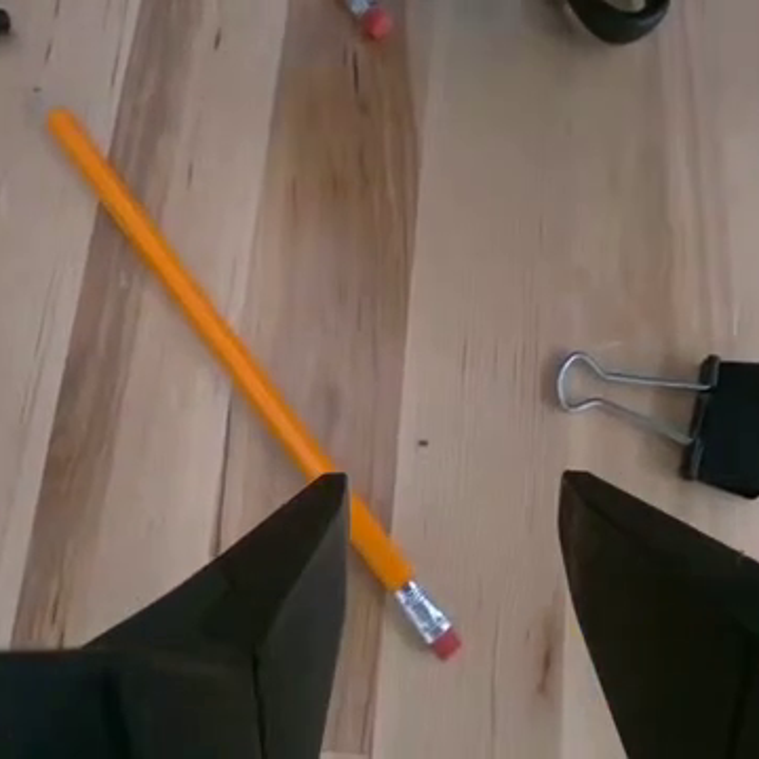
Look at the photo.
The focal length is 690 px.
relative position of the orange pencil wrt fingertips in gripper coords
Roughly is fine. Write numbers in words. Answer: Left: two centimetres, down: four centimetres, forward: four centimetres
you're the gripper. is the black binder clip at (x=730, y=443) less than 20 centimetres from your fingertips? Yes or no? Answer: Yes
